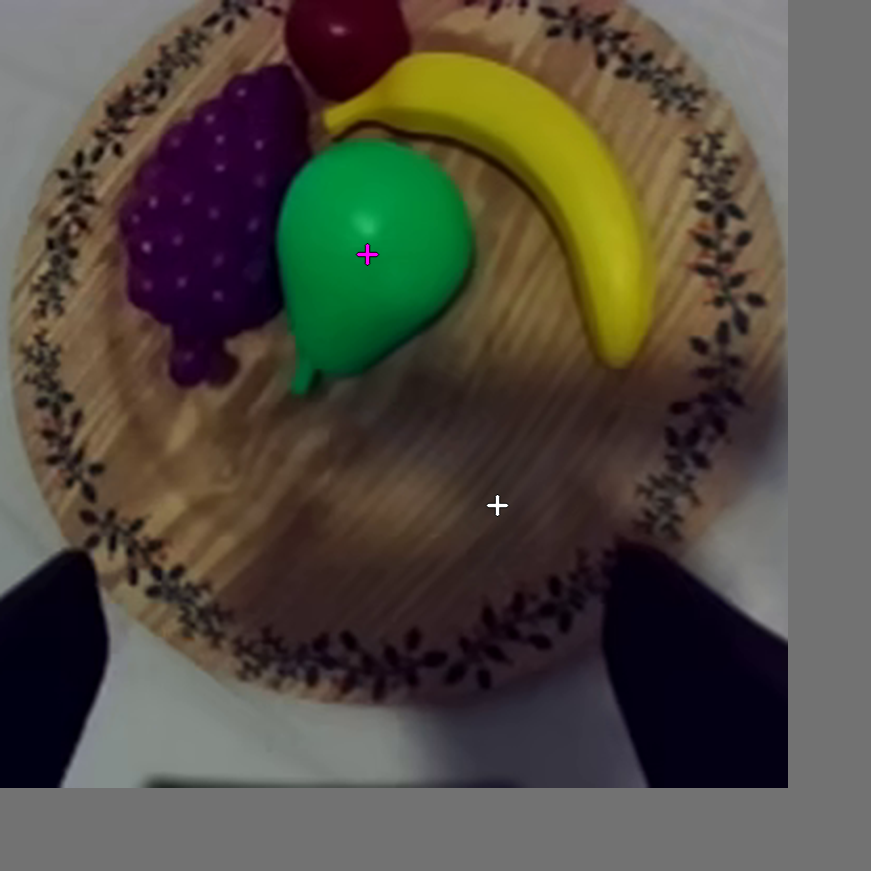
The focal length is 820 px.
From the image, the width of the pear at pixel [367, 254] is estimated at 0.06 m.
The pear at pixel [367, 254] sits 0.25 m from the camera.
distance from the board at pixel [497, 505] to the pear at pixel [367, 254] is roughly 0.09 m
